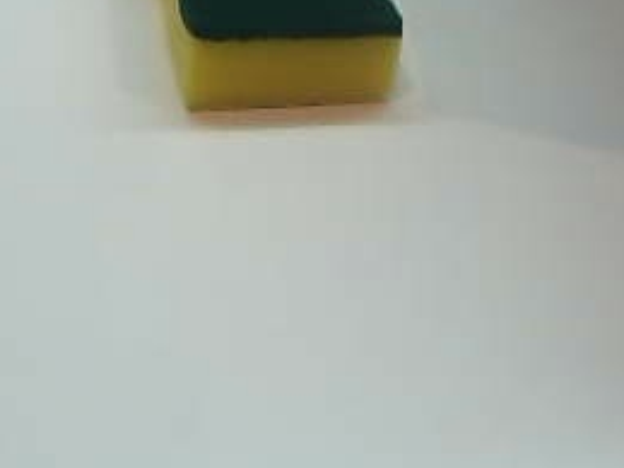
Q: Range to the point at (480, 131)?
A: Measured from the camera, the point at (480, 131) is 0.353m away.
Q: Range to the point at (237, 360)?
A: Measured from the camera, the point at (237, 360) is 0.270m away.
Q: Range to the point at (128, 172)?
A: Measured from the camera, the point at (128, 172) is 0.317m away.
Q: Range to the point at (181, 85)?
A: Measured from the camera, the point at (181, 85) is 0.345m away.
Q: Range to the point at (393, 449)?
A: Measured from the camera, the point at (393, 449) is 0.257m away.
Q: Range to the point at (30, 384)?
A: Measured from the camera, the point at (30, 384) is 0.256m away.
